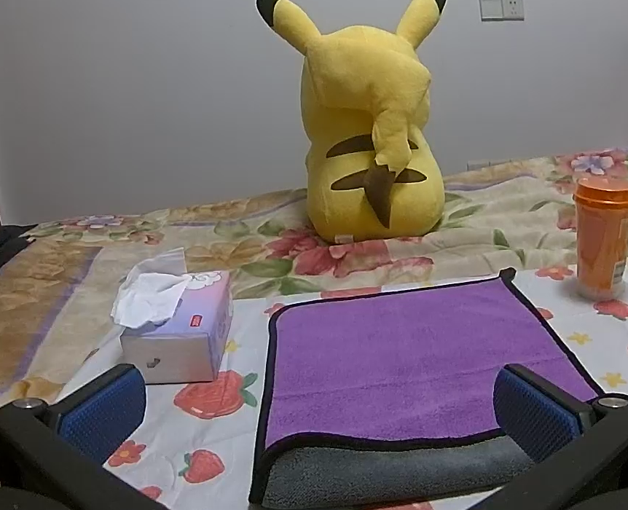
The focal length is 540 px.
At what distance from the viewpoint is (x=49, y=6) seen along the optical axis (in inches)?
64.41

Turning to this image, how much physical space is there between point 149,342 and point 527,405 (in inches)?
17.37

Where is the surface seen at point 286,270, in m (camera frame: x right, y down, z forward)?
(-0.041, 0.024, 0.820)

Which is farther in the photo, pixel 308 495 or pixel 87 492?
pixel 308 495

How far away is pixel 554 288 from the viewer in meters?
0.63

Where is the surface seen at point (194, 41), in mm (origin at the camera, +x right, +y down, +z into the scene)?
(-412, -726, 1726)

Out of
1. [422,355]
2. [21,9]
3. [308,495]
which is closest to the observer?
[308,495]

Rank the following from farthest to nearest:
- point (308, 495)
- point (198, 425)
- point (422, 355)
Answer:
point (422, 355)
point (198, 425)
point (308, 495)

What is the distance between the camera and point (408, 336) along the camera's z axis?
1.821 ft

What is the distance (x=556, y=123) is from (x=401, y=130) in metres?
1.36

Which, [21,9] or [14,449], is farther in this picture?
[21,9]

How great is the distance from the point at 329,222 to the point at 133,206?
1243 millimetres

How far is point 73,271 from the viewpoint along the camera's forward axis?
2.748 ft

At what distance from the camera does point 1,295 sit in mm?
733

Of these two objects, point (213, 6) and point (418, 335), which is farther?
point (213, 6)

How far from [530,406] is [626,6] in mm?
2225

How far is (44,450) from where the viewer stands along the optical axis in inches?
3.03

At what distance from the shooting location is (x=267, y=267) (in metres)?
0.83

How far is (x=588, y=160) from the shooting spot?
3.787 feet

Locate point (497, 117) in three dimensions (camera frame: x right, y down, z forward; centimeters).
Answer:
(67.6, -50.4, 187.5)

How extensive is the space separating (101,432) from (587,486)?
10.3 centimetres

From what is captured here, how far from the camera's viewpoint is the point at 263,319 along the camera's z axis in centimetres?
63.5

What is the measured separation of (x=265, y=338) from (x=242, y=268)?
0.901ft
